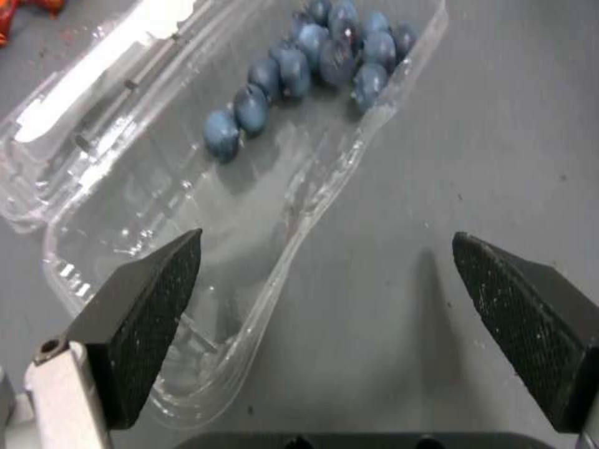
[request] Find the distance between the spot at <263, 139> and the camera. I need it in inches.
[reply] 6.7 inches.
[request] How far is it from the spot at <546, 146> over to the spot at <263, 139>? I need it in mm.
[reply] 150 millimeters.
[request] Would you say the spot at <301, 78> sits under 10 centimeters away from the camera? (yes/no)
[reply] No.
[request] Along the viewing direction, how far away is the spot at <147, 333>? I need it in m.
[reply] 0.080 meters.
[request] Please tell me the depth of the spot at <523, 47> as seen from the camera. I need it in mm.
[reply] 190 millimeters.
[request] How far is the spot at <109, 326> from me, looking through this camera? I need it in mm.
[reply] 69 millimeters.
